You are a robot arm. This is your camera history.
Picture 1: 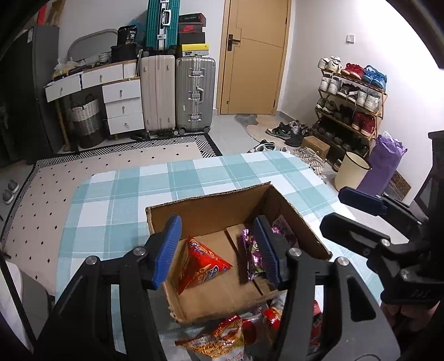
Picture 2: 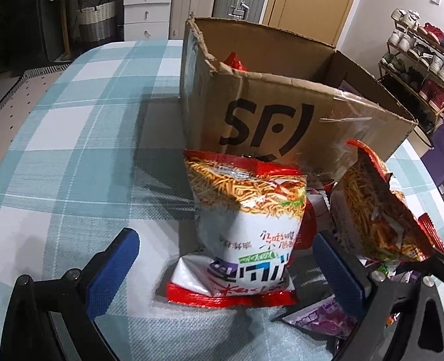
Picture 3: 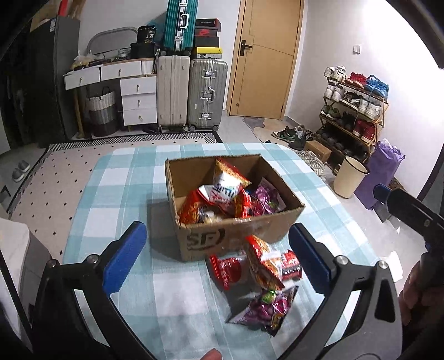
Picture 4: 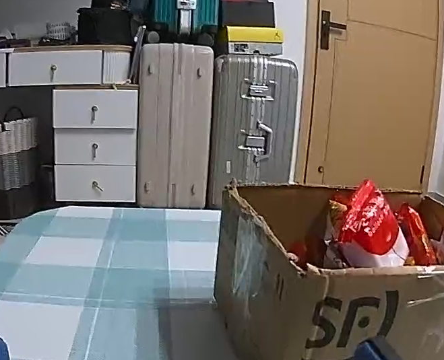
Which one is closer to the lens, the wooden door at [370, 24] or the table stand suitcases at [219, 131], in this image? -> The table stand suitcases
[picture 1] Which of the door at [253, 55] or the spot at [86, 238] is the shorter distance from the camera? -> The spot at [86, 238]
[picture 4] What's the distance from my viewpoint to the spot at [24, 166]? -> About 1.638 m
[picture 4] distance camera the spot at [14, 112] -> About 1.812 m
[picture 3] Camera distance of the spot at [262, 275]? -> About 0.182 m
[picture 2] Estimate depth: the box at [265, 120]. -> About 0.108 m
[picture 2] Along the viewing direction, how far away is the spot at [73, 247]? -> About 0.124 m
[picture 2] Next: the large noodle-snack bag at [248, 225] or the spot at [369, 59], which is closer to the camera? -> The large noodle-snack bag at [248, 225]
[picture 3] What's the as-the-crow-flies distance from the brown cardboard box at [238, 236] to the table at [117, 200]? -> About 0.285 m
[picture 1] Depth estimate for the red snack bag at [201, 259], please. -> About 0.195 m
